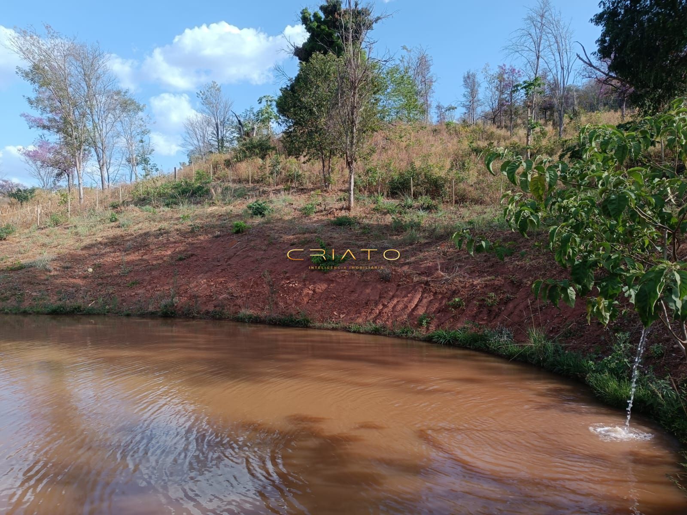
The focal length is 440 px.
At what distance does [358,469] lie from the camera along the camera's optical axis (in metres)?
3.97

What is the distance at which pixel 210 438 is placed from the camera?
4602mm

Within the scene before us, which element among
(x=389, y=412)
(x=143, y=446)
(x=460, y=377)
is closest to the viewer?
(x=143, y=446)

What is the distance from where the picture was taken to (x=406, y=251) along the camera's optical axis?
12797mm

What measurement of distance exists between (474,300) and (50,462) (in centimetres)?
818

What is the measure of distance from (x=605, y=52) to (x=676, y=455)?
8504mm

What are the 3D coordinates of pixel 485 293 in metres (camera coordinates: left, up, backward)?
(-3.20, -0.81, -9.91)

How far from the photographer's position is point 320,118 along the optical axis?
19.7 meters

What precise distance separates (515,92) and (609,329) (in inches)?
624

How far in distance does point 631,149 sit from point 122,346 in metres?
9.45

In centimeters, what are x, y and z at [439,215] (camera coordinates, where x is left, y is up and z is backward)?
(-324, 142, -1490)

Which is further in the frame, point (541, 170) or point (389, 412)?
point (389, 412)

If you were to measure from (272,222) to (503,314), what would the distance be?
10.3m

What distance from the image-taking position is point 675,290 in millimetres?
2514

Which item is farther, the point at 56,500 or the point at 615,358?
the point at 615,358

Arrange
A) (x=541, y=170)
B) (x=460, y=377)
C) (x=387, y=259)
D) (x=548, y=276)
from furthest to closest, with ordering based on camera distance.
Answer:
(x=387, y=259)
(x=548, y=276)
(x=460, y=377)
(x=541, y=170)

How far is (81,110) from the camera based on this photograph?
2573 centimetres

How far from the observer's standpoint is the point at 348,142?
16.9 m

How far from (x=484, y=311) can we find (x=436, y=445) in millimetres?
5532

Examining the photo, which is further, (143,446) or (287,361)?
(287,361)

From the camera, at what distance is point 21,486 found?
370 cm

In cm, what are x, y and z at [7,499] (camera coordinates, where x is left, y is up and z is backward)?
(269, -194, -351)

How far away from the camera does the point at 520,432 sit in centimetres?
483
